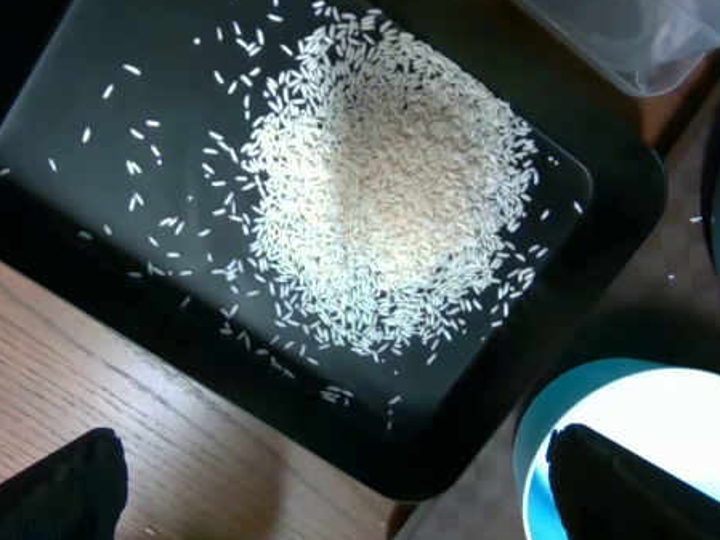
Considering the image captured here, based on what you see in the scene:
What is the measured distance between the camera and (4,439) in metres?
0.255

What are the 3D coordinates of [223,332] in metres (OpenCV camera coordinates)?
(-0.067, 0.031, 0.252)

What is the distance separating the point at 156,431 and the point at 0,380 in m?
0.081

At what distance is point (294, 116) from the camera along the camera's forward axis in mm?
236

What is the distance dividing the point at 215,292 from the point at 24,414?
0.118 metres

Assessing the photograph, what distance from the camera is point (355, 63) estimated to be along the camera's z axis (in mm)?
235

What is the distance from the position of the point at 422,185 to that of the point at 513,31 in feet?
0.263

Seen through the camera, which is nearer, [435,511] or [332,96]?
[332,96]

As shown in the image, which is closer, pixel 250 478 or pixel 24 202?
pixel 24 202

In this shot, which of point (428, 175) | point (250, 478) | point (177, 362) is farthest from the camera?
point (250, 478)

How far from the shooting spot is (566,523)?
0.093 meters

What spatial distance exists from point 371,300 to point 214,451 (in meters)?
0.114

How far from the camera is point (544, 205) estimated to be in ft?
0.833

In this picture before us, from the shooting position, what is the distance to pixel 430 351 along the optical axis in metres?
0.263

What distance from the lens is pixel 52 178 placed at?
233mm

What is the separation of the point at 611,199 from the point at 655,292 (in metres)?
0.057

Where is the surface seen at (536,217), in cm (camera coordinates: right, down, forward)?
(8.4, -2.5, 25.5)

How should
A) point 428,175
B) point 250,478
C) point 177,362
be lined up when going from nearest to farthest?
point 177,362 → point 428,175 → point 250,478

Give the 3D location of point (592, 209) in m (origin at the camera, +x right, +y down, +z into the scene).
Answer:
(0.111, -0.029, 0.255)

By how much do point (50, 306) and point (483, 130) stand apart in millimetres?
223

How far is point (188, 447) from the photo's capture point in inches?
10.39

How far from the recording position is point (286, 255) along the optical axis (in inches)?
9.74
